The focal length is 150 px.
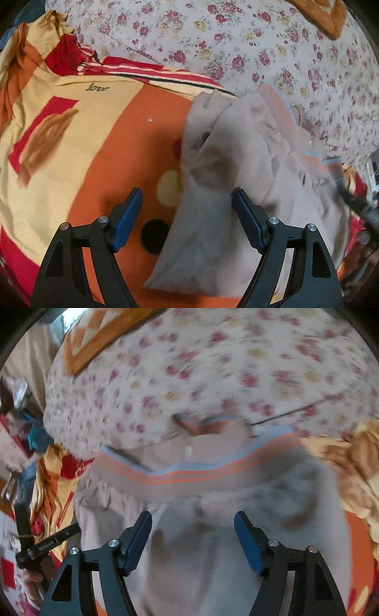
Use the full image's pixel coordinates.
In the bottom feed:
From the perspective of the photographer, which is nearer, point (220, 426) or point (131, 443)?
point (220, 426)

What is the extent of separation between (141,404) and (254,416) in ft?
0.73

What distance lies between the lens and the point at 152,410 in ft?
0.88

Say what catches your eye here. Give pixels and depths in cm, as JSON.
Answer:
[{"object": "floral sheet", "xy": [213, 367], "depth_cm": 19.7}]

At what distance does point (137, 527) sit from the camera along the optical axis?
0.09 metres

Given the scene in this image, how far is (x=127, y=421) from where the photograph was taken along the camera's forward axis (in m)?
0.30

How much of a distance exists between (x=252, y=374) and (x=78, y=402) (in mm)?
536

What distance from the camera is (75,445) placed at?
433mm

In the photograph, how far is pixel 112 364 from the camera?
242 millimetres

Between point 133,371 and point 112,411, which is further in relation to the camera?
point 112,411

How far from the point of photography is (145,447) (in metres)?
0.31

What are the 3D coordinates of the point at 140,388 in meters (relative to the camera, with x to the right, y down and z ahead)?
(-0.107, -0.183, 0.256)

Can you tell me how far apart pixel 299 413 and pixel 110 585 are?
0.30 metres

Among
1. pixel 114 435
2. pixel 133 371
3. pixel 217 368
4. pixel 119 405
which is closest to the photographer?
pixel 217 368

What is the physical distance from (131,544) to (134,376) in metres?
0.32

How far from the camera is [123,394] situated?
0.28 meters

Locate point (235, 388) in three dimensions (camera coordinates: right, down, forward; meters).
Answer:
(0.073, -0.143, 0.199)

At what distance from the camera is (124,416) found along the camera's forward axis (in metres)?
0.30
